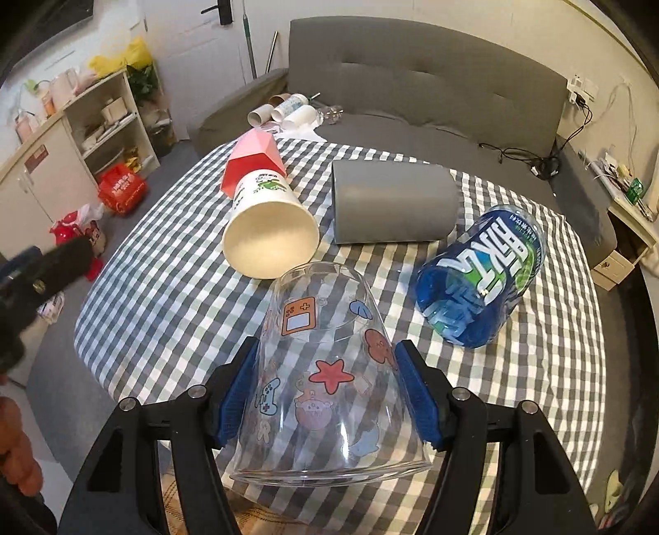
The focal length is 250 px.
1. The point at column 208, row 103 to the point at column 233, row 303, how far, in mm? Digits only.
1682
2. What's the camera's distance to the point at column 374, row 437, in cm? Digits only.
6.3
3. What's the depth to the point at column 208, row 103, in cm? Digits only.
121.6
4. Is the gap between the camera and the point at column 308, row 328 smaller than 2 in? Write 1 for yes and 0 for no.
0
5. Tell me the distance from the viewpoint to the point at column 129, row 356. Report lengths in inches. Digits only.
6.5
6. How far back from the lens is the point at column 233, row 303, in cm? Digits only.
19.4
